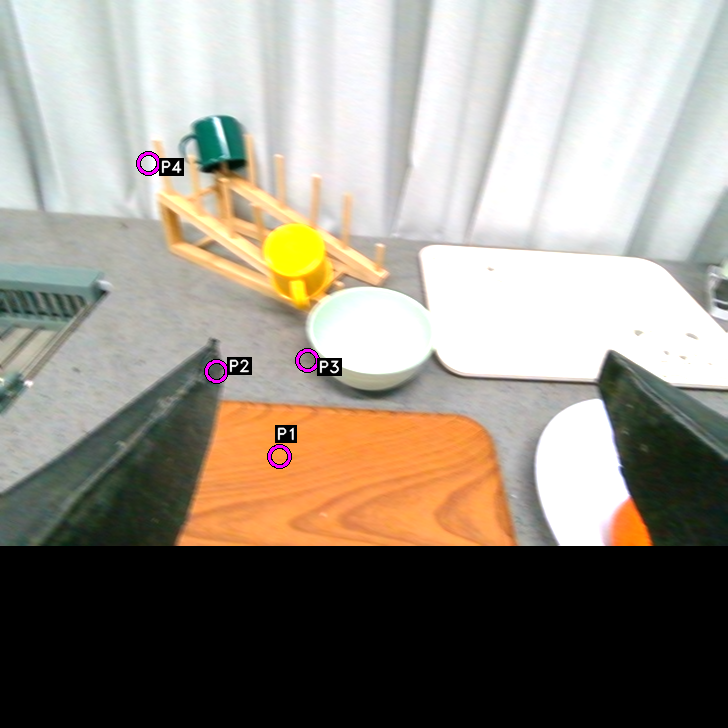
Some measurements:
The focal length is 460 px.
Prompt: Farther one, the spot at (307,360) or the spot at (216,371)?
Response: spot at (307,360)

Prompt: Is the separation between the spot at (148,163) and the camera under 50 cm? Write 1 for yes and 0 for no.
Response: 0

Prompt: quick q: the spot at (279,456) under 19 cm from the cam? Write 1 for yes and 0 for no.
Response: 0

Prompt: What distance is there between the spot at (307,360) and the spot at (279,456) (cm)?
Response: 13.4

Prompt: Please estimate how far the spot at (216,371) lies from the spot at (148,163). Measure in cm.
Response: 72.8

